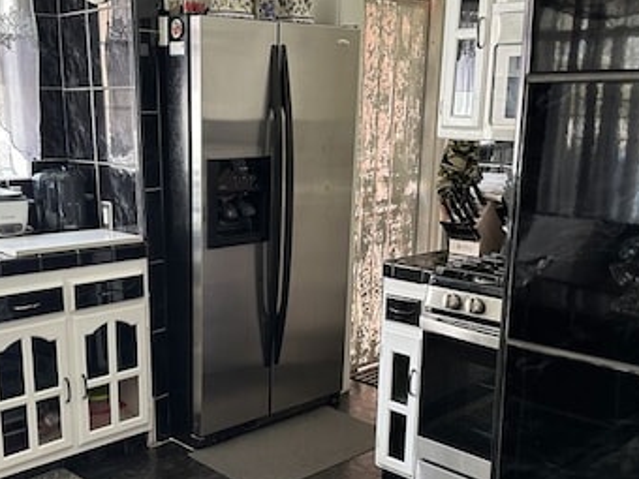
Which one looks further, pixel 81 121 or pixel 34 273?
pixel 81 121

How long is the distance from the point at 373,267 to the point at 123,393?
1.81 metres

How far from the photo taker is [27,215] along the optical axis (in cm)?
354

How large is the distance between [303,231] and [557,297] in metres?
2.30

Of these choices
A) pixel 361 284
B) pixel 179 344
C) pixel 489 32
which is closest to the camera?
pixel 489 32

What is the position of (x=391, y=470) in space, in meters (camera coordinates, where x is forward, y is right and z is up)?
(3.28, 0.30, -0.97)

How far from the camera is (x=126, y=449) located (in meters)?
3.58

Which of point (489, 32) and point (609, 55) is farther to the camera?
point (489, 32)

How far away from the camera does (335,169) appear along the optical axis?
397 centimetres

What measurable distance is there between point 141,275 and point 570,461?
2.31 meters

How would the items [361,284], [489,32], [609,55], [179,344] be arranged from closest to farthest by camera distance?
[609,55] → [489,32] → [179,344] → [361,284]

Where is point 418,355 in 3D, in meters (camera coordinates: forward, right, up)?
(3.06, 0.38, -0.45)

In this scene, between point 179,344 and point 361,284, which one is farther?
point 361,284

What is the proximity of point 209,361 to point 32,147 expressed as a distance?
4.27ft

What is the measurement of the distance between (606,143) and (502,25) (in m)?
1.53

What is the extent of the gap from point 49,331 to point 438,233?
103 inches

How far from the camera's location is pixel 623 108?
1.59 m

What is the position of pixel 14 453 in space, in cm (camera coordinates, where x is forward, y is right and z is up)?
(314, -125, -88)

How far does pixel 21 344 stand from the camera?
3124mm

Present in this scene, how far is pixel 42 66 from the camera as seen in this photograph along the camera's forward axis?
12.3 feet

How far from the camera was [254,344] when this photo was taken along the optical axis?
3.76 metres

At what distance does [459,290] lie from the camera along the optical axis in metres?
2.88

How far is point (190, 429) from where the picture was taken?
367 centimetres
